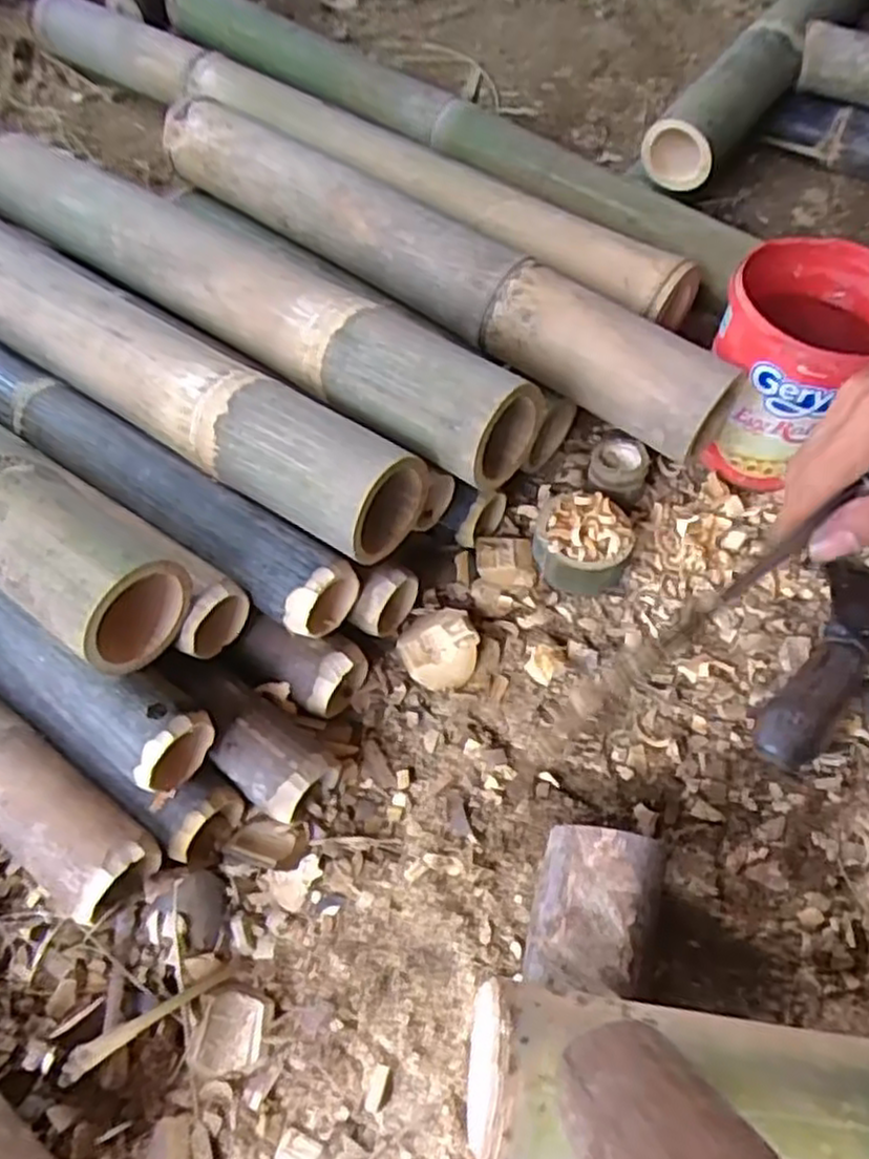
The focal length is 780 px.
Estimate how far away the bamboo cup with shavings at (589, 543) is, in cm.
62.4
